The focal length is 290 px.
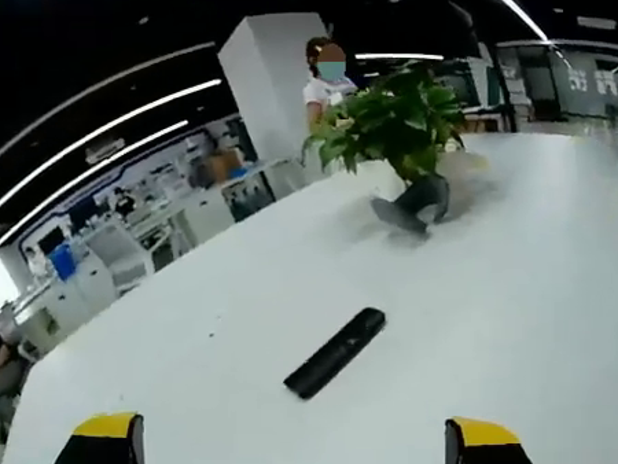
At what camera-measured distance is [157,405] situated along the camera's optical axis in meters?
0.324

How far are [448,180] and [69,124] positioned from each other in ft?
14.540

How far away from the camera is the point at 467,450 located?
0.060 meters

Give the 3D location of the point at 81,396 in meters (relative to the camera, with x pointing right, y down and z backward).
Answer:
(-0.470, 0.316, -0.388)

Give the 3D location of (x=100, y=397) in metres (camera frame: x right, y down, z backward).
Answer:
(-0.390, 0.292, -0.372)

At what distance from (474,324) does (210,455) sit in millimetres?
335

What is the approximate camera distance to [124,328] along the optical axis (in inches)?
23.68

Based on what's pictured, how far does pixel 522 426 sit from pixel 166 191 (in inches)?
134.38

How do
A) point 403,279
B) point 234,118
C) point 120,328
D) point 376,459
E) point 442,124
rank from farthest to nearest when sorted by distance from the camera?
1. point 234,118
2. point 120,328
3. point 442,124
4. point 403,279
5. point 376,459

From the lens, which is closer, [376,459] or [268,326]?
[376,459]

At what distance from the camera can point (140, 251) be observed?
5.361 ft

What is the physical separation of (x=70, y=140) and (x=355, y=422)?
486.8 cm

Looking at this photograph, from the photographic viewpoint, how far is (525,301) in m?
0.281

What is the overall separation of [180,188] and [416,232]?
3.037 metres

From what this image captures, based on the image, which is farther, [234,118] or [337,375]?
[234,118]

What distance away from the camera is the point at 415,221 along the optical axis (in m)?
0.488

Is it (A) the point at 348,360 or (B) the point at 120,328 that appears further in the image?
(B) the point at 120,328

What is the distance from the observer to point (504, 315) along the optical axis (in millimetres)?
278

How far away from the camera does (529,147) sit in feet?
2.719

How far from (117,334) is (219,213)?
6.724 feet

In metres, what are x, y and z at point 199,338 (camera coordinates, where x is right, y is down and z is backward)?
(-0.190, 0.181, -0.454)

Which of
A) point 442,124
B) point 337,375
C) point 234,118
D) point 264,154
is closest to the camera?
point 337,375

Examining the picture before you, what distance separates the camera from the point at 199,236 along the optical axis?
2.499 m
